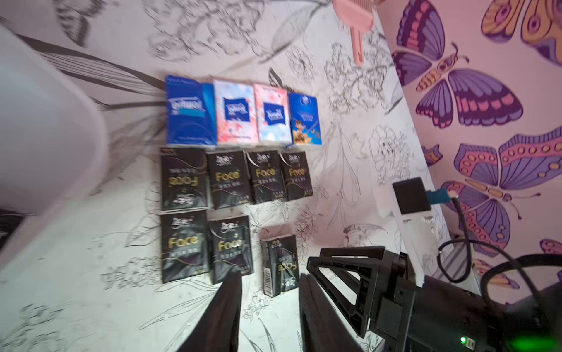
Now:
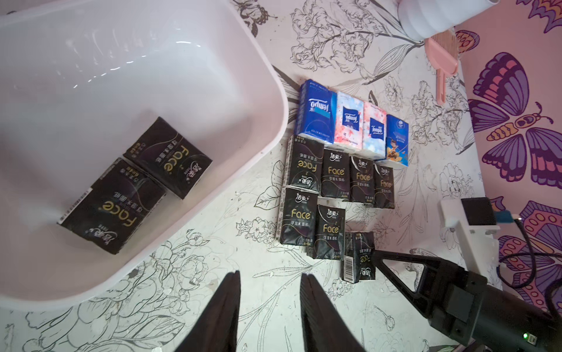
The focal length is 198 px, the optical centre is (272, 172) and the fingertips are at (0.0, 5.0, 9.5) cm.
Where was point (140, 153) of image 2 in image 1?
out of view
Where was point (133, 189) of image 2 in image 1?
out of view
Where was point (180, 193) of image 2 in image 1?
out of view
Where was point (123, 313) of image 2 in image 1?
out of view
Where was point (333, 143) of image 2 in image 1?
[217, 144]
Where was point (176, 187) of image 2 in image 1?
out of view
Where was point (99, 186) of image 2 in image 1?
out of view
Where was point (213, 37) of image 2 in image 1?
out of view
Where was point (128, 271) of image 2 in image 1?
out of view
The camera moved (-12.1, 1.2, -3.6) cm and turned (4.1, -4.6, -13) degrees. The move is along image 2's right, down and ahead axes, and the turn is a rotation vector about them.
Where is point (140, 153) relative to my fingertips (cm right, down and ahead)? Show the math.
Match in image 1: out of view, so can't triangulate
Depth ≈ 17.5 cm
Right of the camera = (x - centre x) · depth / focal length = (140 - 272) · 17.5 / 198 = -11.7 cm
Down from the camera = (y - centre y) · depth / focal length = (153 - 172) · 17.5 / 198 = -1.7 cm
From the fingertips = (right, down, depth) - fingertips = (-11.7, -1.7, 17.5) - (0.0, 5.0, 9.5) = (-11.7, -6.7, 8.0) cm
Between the fingers? no
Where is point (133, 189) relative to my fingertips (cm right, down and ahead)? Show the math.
Match in image 1: out of view, so can't triangulate
Depth ≈ 17.1 cm
Right of the camera ≈ -11.9 cm
Down from the camera ≈ 1.3 cm
From the fingertips = (right, down, depth) - fingertips = (-11.9, 1.3, 17.1) - (0.0, 5.0, 9.5) = (-11.9, -3.7, 7.6) cm
Between the fingers? no
